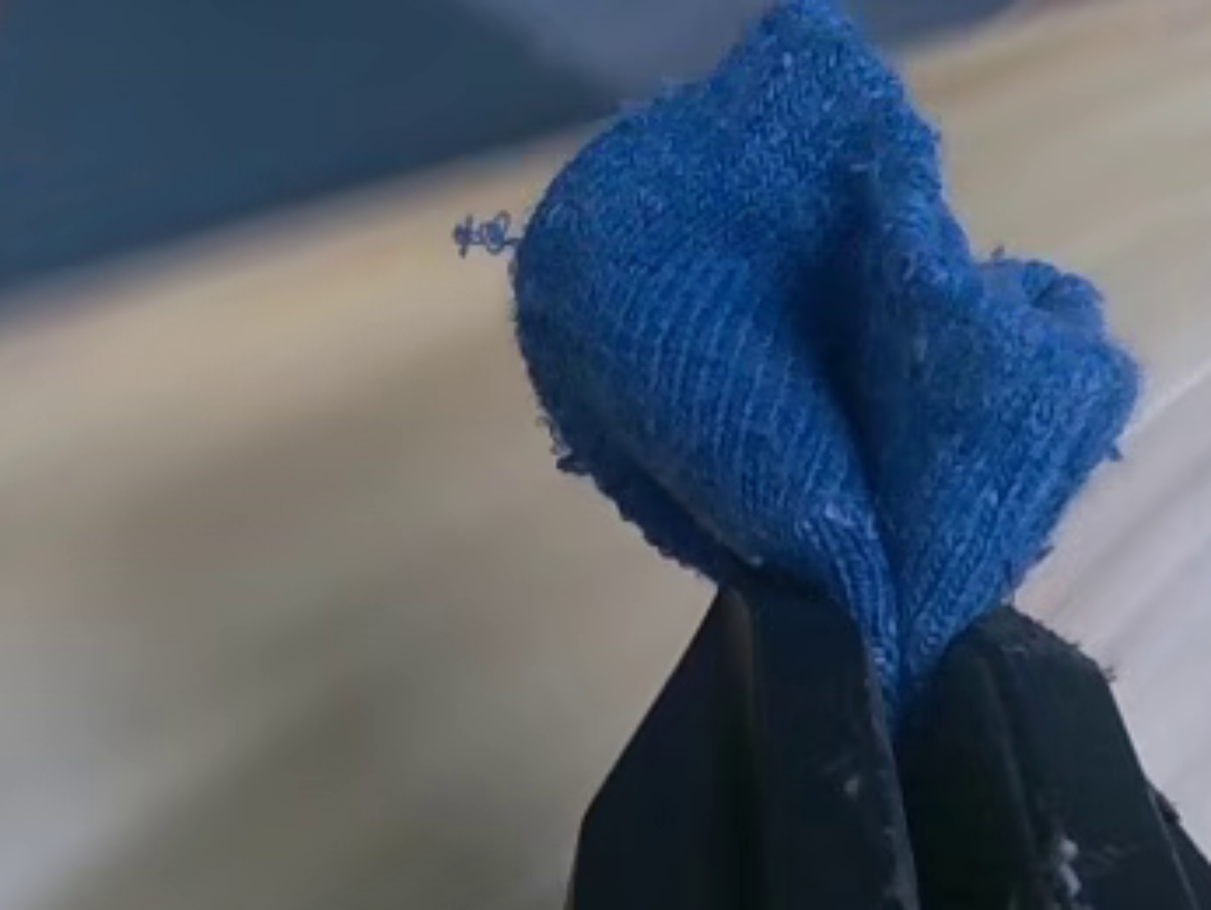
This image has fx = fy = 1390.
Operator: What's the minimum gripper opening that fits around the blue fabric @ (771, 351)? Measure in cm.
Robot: 3 centimetres
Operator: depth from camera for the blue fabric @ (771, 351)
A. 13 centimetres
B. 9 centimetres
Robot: B
